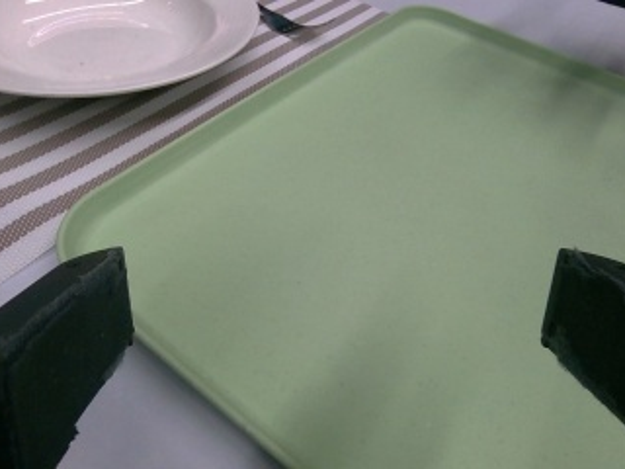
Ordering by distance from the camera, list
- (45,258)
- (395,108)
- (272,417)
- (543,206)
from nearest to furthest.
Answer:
(272,417)
(45,258)
(543,206)
(395,108)

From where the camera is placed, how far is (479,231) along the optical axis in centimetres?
22.9

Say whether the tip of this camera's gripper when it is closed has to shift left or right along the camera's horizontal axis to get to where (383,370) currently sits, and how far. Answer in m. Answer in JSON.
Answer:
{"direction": "right", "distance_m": 0.023}

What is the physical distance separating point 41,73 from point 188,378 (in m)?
0.228

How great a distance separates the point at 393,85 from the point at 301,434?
0.251 meters

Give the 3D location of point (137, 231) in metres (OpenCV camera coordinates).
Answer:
(-0.083, -0.001, 0.199)

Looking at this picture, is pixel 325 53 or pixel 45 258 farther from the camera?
pixel 325 53

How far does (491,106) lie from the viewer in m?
0.310

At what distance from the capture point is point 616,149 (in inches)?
11.59

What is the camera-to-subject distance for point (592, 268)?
0.255 ft

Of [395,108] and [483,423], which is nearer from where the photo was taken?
[483,423]

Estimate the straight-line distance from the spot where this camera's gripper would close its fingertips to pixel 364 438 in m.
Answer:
0.079

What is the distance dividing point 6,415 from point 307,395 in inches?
4.77

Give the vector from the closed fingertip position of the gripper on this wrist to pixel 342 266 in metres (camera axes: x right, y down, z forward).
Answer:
(0.008, 0.008, 0.088)

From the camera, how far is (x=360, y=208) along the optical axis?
22.8 centimetres

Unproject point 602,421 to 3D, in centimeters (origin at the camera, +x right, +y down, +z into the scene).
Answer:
(11.5, 7.4, 17.1)

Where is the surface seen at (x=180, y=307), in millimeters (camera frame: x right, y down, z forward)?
(-56, 31, 177)

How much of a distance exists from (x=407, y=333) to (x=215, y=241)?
9.7cm

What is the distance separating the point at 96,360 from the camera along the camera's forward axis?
7.4 cm

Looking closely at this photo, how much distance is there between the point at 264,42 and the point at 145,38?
9.0 cm

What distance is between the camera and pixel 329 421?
157mm

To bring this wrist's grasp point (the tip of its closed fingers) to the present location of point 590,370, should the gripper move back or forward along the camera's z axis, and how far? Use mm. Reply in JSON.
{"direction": "back", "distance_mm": 34}

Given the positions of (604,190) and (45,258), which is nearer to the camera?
(45,258)

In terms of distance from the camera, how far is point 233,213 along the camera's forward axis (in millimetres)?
214

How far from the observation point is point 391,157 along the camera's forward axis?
0.259 meters

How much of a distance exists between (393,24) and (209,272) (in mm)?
292

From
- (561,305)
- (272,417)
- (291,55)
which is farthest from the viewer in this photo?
(291,55)
